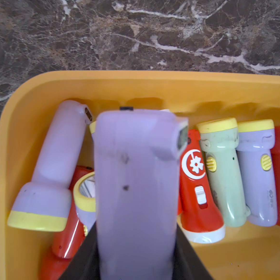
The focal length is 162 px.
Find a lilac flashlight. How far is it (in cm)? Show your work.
Location: (134, 179)
Endpoints: (95, 194), (178, 194)
Span in the image = 178 − 95 = 83 px
Real span ≈ 3.4 cm
Distance from the camera = focal length × real span / span in the image = 162 × 3.4 / 83 = 6.6 cm
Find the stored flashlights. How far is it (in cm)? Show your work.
Location: (222, 171)
Endpoints: (216, 120), (232, 226)
Span in the image = √((232 − 216)² + (226 − 120)²) = 107 px
Real span ≈ 11.7 cm
Distance from the camera = focal length × real span / span in the image = 162 × 11.7 / 107 = 17.7 cm
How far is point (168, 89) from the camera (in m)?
0.168
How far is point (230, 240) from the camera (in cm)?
22.3
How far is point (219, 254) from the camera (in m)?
0.221
